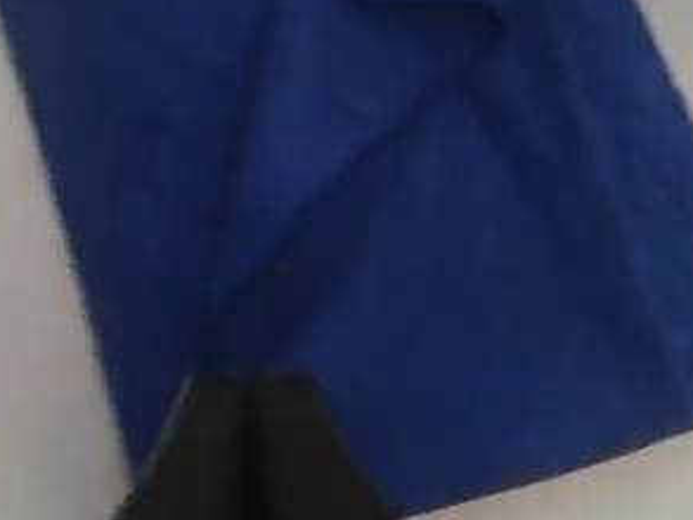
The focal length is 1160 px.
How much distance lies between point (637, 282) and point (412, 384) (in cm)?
10.4

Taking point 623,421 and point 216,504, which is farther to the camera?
point 623,421

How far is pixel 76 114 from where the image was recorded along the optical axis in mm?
382

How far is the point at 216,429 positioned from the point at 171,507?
0.044 feet

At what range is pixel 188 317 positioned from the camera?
0.378 meters

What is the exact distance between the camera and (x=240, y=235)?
39.3cm

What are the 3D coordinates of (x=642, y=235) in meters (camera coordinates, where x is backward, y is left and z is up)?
(-0.470, -0.114, 0.011)

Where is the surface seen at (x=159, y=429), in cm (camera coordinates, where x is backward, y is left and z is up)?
(-36.3, 5.8, -5.2)

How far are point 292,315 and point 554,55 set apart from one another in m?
0.155

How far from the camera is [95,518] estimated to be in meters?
0.348

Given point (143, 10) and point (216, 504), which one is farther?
point (143, 10)

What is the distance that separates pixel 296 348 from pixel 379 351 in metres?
0.031

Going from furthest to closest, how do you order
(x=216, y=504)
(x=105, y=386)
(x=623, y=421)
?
(x=623, y=421) → (x=105, y=386) → (x=216, y=504)

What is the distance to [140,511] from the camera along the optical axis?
0.089m

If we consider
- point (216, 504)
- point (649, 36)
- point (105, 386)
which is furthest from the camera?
point (649, 36)

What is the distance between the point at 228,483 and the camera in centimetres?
9.4

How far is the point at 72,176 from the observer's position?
1.237 ft

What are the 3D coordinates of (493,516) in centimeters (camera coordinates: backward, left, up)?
(-40.8, -4.8, -8.5)

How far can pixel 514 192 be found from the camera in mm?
453

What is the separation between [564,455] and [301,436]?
1.094 ft

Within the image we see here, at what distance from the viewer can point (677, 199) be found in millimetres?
488

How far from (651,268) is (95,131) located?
22.2 cm

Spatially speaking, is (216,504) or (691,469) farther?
(691,469)
